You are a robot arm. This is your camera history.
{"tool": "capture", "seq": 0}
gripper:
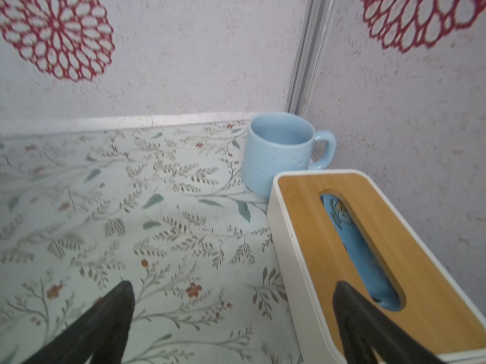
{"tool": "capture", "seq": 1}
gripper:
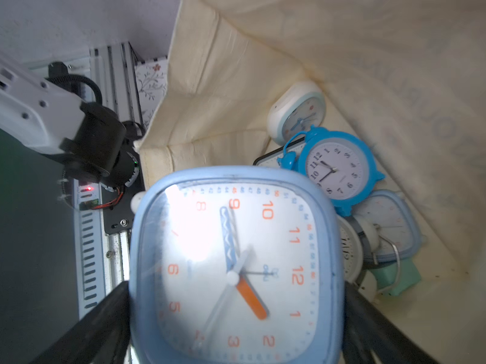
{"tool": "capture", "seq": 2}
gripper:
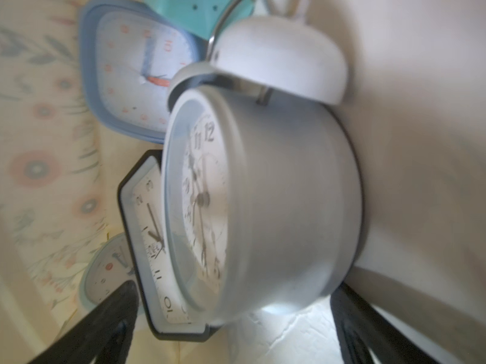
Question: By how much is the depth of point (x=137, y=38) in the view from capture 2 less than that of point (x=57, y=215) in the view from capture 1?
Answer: 22.3 centimeters

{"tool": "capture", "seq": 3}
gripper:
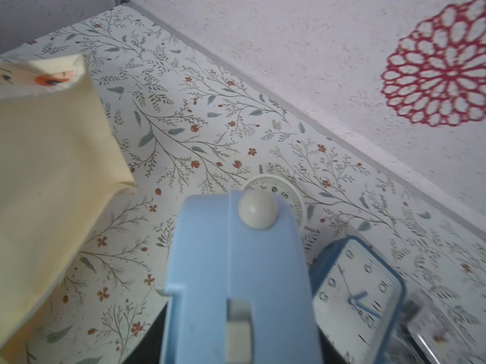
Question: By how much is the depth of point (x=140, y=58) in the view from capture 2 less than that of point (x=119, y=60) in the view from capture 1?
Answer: 32.9 centimeters

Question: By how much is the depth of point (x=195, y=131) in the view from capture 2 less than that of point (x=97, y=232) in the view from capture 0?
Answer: 15.0 centimeters

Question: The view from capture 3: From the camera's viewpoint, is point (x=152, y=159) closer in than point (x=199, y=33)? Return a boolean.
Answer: true

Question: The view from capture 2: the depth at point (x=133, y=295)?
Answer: ~9.2 centimeters

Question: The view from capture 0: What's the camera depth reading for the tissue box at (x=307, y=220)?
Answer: ~21.1 centimeters

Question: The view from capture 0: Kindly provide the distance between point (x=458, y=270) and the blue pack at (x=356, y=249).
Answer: ~13.1 centimeters

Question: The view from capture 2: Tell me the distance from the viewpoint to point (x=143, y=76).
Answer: ~14.1 centimeters

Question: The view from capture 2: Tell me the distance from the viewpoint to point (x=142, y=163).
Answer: ~18.3 centimeters

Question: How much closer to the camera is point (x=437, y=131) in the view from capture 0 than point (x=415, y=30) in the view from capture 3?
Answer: 5.0 centimeters

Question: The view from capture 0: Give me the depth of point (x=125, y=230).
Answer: ~25.2 centimeters

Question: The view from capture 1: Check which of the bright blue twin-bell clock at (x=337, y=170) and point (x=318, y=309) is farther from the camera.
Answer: the bright blue twin-bell clock at (x=337, y=170)

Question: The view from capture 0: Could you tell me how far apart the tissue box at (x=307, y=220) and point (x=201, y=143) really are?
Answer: ~26.4 centimeters

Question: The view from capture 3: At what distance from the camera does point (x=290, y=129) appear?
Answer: ~43.1 centimeters

